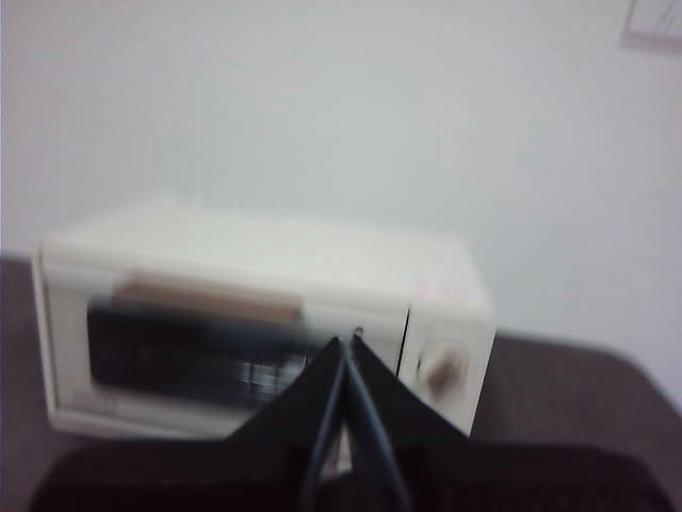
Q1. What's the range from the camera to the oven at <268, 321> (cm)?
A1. 37.1 cm.

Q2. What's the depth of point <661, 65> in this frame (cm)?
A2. The depth is 63.4 cm.

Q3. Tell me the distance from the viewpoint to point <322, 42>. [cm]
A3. 65.5 cm, roughly.

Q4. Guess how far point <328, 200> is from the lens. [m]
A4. The depth is 0.735 m.

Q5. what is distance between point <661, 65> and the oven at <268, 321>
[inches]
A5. That's roughly 24.4 in.

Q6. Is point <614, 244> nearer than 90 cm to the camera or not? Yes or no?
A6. yes

